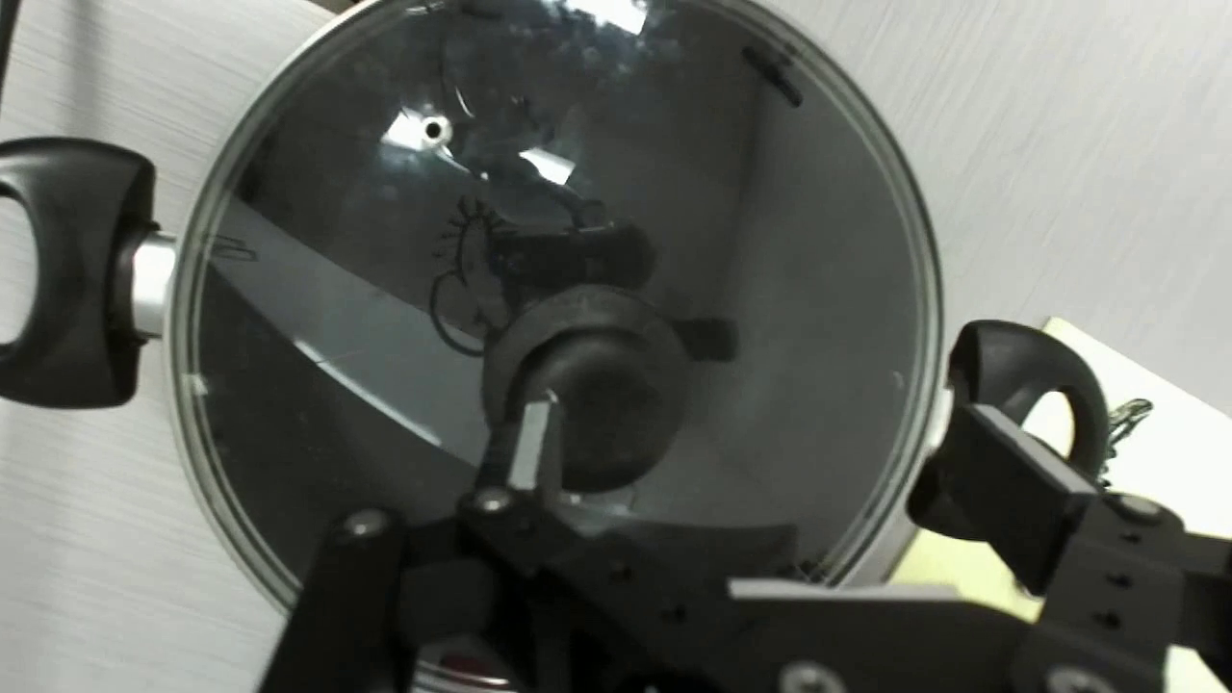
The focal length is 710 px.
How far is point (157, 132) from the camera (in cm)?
29.7
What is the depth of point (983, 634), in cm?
9.0
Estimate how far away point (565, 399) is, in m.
0.17
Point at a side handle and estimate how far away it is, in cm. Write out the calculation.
Position in the image: (72, 269)
Edge pixels: (88, 140), (88, 408)
Apparent span = 408 - 140 = 268 px
Actual span ≈ 8.4 cm
Depth = focal length × actual span / apparent span = 710 × 8.4 / 268 = 22.3 cm
